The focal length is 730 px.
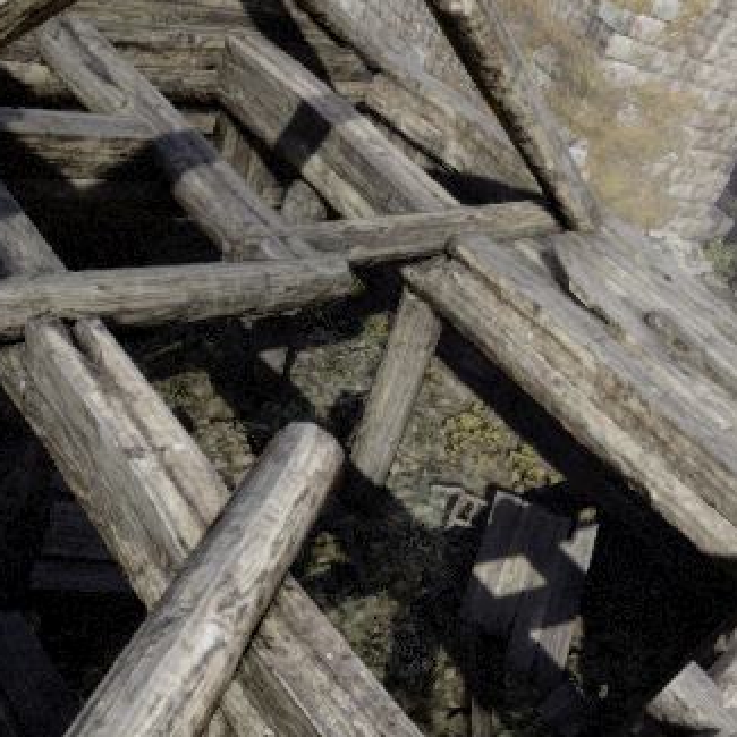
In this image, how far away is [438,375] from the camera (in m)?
11.7

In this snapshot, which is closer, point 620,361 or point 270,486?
point 270,486

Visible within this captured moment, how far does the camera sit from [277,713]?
11.0ft

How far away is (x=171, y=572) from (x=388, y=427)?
536 cm

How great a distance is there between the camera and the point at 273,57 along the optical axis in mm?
9664

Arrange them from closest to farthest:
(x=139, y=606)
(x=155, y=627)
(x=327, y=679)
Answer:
(x=155, y=627) → (x=327, y=679) → (x=139, y=606)

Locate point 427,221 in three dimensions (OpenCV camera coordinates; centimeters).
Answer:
(62, -138, 745)

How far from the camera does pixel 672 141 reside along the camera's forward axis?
16.5 metres

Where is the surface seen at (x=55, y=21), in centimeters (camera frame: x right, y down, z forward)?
(-317, -349, 879)

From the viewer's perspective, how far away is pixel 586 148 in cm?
1550

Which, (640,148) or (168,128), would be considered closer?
(168,128)

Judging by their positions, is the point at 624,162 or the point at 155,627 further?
the point at 624,162

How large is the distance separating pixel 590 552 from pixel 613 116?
32.5ft

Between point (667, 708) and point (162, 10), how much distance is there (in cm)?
920

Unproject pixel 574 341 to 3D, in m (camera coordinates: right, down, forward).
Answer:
(1.87, -0.22, 6.46)

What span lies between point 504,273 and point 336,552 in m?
4.58

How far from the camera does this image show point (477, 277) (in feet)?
23.9

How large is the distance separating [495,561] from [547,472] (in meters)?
1.93

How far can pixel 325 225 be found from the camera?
6.78m

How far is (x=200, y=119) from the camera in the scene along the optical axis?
34.4 ft

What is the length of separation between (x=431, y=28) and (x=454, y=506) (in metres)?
13.2

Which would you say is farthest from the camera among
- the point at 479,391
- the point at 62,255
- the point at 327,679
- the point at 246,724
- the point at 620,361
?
the point at 479,391

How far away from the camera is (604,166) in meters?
16.0
